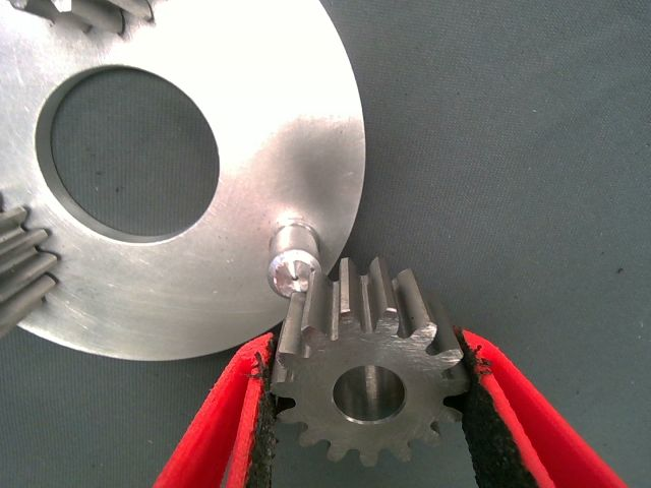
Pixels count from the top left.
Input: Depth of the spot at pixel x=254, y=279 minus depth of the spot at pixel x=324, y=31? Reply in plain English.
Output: The range offset of the spot at pixel x=254, y=279 beyond the spot at pixel x=324, y=31 is 2.4cm.
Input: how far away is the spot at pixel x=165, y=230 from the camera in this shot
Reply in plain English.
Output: From the viewpoint of this photo, the spot at pixel x=165, y=230 is 12.7cm away.
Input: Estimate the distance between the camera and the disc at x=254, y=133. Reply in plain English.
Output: The camera is separated from the disc at x=254, y=133 by 11.8cm.
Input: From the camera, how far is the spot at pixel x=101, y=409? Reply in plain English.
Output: Measured from the camera, the spot at pixel x=101, y=409 is 15.1cm away.
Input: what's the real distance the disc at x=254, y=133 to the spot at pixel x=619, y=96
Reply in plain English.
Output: The 3D distance between the disc at x=254, y=133 and the spot at pixel x=619, y=96 comes to 11.9cm.
